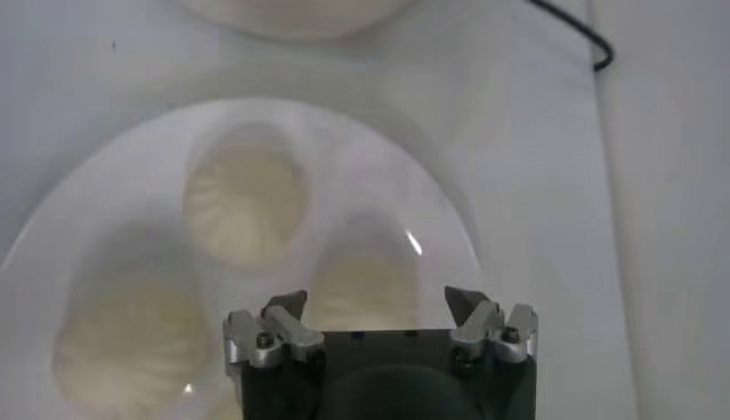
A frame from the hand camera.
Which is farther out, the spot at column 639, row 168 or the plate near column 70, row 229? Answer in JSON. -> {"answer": "spot at column 639, row 168"}
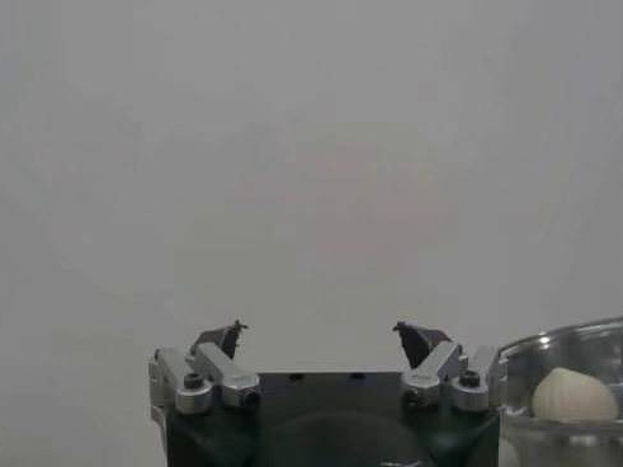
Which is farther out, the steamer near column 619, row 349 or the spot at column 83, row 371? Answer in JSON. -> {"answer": "spot at column 83, row 371"}
